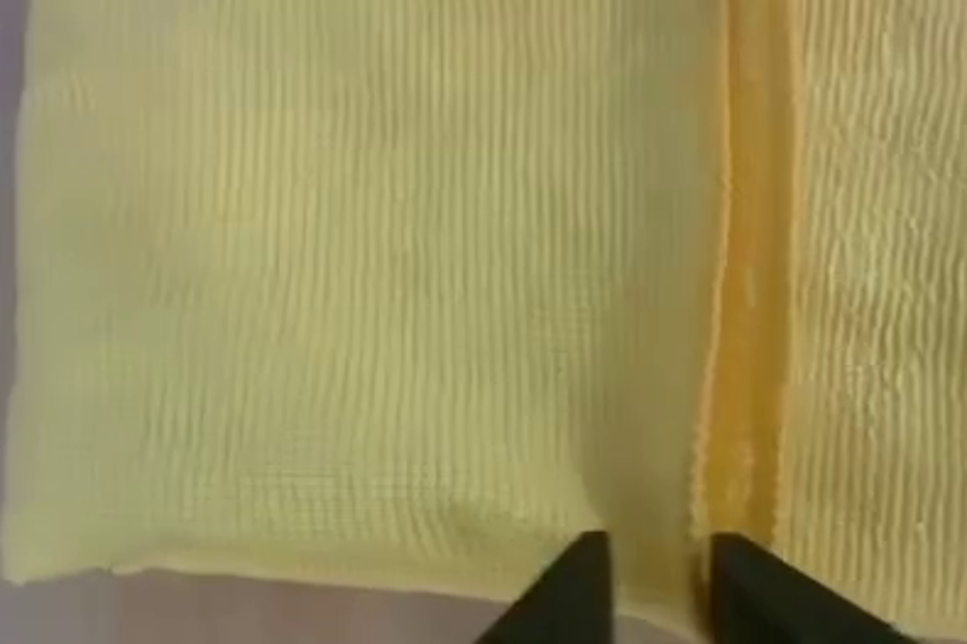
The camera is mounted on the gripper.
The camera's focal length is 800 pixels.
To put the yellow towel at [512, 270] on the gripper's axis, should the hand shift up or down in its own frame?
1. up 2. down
1.
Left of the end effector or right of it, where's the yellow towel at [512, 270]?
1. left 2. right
1.
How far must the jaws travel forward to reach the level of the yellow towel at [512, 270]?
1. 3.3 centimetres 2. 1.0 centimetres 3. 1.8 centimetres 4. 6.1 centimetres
1.
